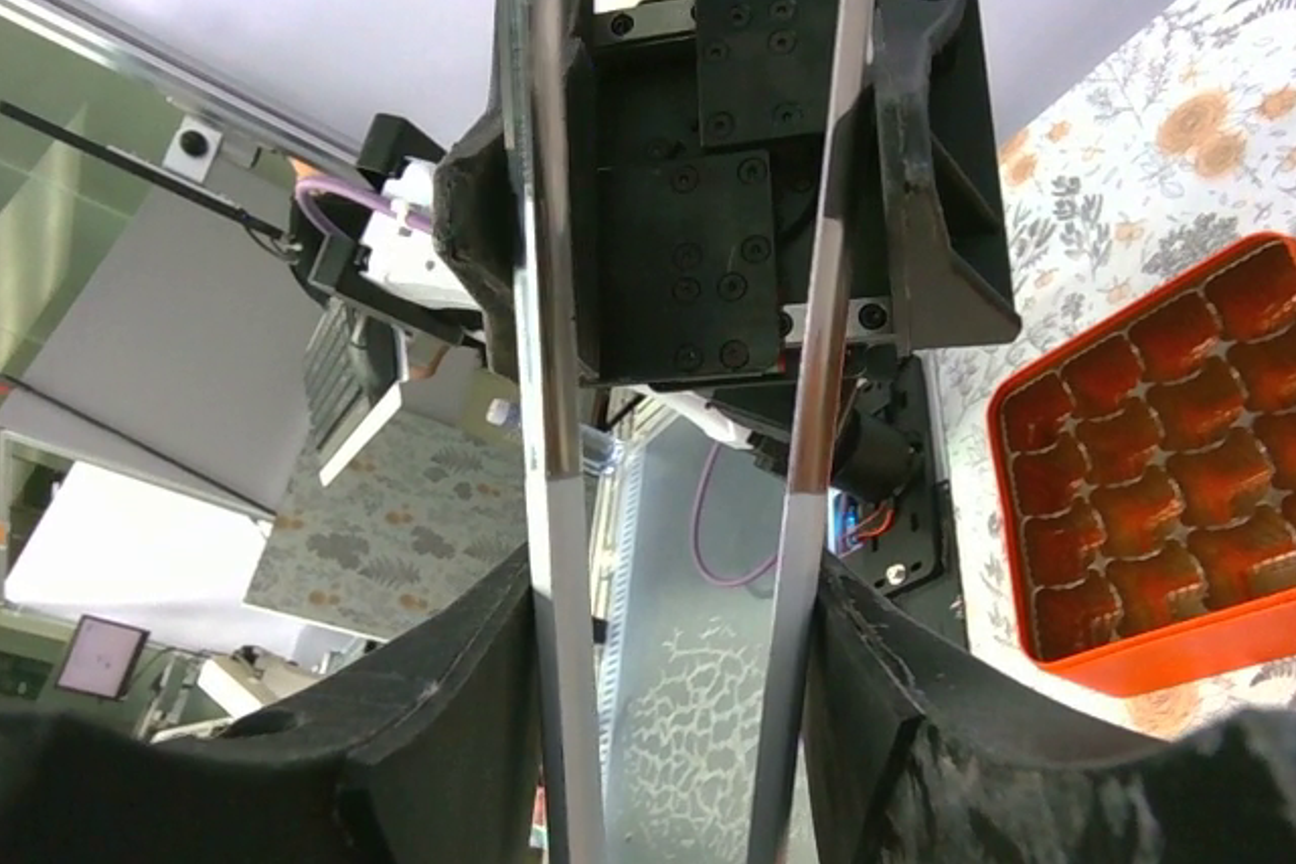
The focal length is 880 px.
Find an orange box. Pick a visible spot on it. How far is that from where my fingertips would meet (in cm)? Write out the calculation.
Where the fingertips would meet: pixel (675, 549), depth ≈ 14.9 cm
Orange box: pixel (1242, 436), depth ≈ 40.7 cm
Forward = object depth − fingertip depth = 40.7 − 14.9 = 25.8 cm
Right of the fingertips ≈ 26.4 cm
Down from the fingertips ≈ -2.1 cm
Total distance = √(forward² + right² + down²) = √(25.8² + 26.4² + (-2.1)²) = 37.0 cm
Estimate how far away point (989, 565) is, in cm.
56.5
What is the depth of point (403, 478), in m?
2.43
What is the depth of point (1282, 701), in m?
0.39
